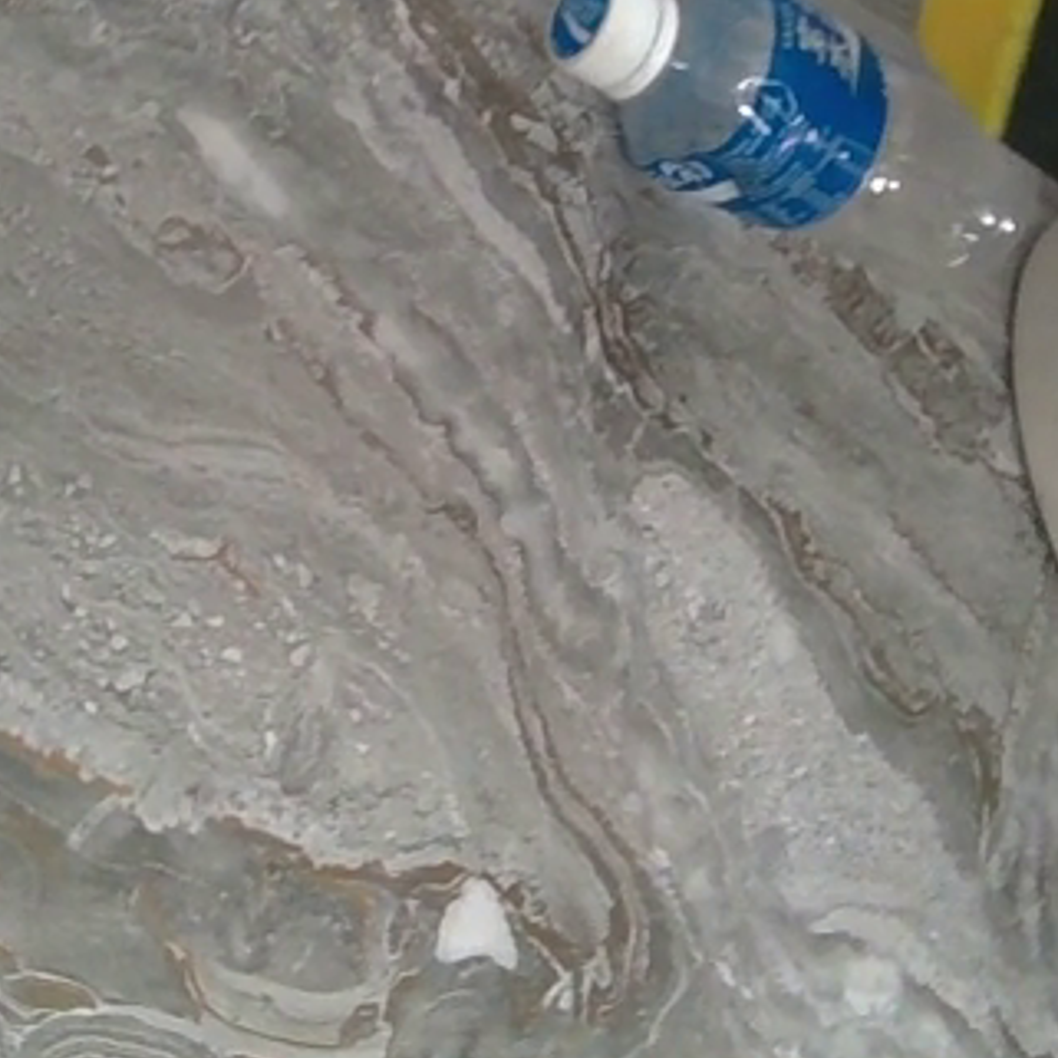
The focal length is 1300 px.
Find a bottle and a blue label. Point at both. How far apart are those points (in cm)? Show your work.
Bottle: at (756, 103), depth ≈ 33.7 cm
Blue label: at (802, 156), depth ≈ 34.8 cm
Difference in the image plane ≈ 1.9 cm
Depth difference = 34.8 - 33.7 = 1.1 cm
Total distance = √(difference in the image plane² + depth difference²) = √(1.9² + 1.1²) = 2.2 cm
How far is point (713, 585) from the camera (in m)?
0.35
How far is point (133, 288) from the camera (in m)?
0.28
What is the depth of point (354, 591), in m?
0.29
